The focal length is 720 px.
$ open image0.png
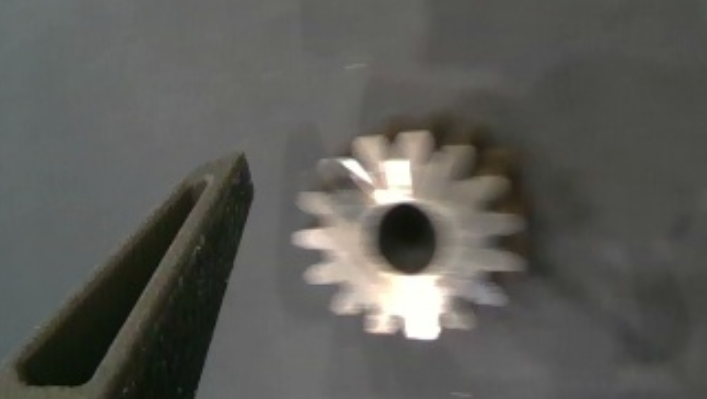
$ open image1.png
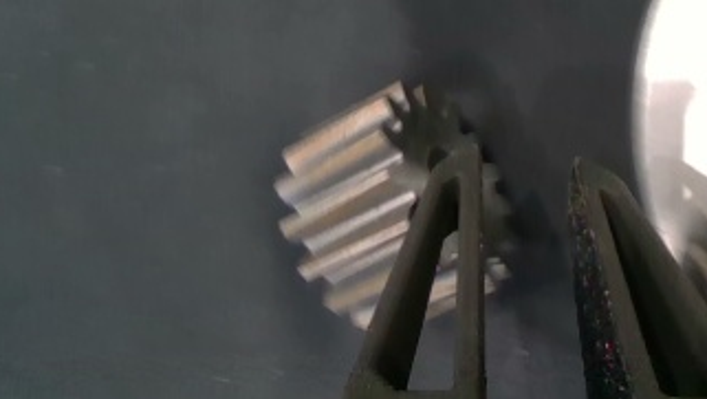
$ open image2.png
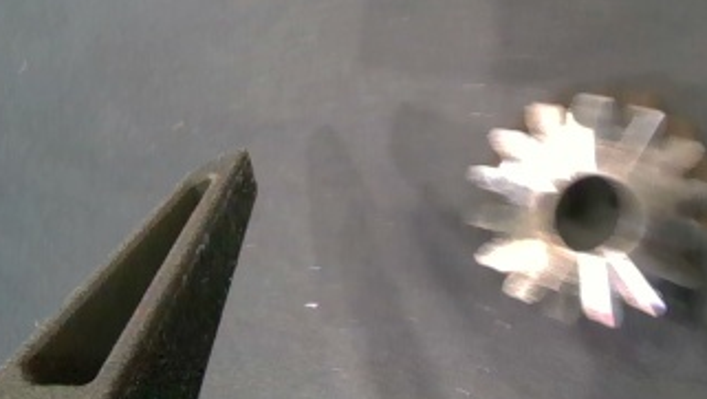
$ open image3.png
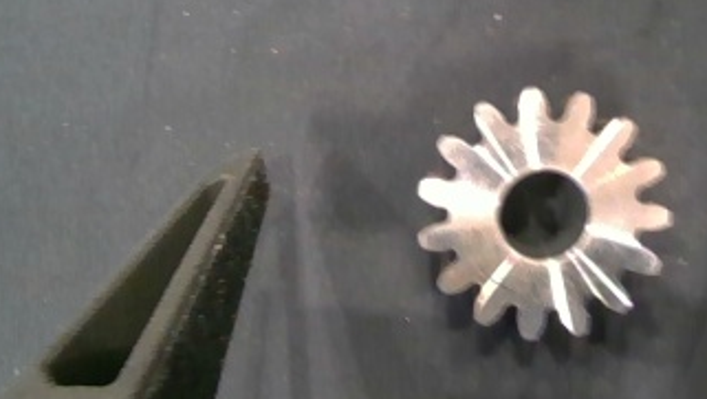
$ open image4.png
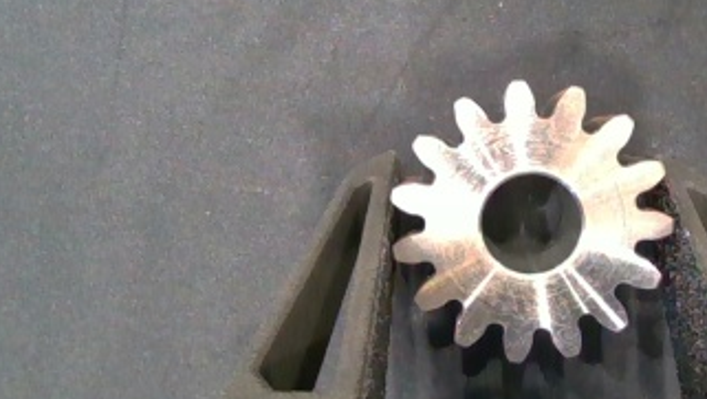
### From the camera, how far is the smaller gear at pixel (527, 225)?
0.121 m

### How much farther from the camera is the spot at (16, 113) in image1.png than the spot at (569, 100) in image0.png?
0.028 m

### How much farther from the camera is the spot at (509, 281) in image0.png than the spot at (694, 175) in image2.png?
0.026 m

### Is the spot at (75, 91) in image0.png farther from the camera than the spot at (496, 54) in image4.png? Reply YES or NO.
YES

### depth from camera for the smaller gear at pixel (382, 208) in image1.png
0.148 m

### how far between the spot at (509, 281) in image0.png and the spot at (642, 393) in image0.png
0.043 m

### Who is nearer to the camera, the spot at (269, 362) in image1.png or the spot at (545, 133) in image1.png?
the spot at (545, 133) in image1.png

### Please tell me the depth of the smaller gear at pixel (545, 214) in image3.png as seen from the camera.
0.136 m

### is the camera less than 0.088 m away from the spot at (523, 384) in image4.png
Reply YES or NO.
NO

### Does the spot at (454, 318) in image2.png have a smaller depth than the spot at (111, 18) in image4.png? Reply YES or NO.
NO

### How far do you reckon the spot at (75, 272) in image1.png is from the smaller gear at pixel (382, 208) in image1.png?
0.082 m

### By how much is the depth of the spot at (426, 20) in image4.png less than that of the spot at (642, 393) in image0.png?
0.035 m

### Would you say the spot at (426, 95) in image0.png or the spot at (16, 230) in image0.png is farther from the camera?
the spot at (16, 230) in image0.png

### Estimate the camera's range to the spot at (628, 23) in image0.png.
0.140 m

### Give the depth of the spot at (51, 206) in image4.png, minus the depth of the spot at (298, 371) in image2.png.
-0.040 m

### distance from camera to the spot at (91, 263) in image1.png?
0.183 m

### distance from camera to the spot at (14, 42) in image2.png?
0.185 m

